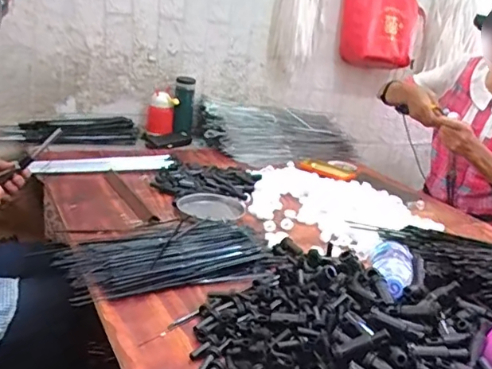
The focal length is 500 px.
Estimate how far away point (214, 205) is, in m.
1.01
